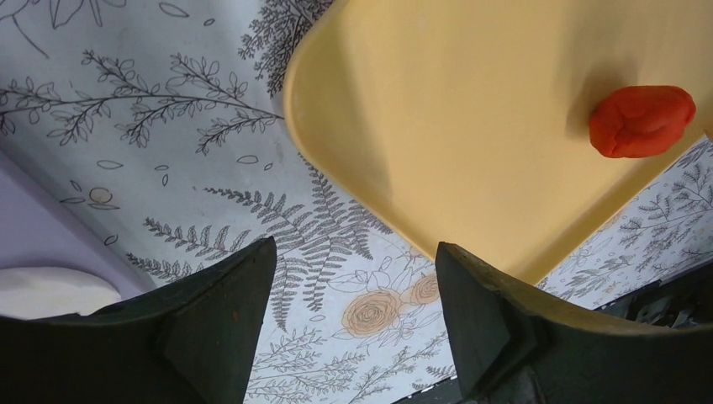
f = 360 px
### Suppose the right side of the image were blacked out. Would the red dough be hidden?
yes

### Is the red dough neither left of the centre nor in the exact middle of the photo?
yes

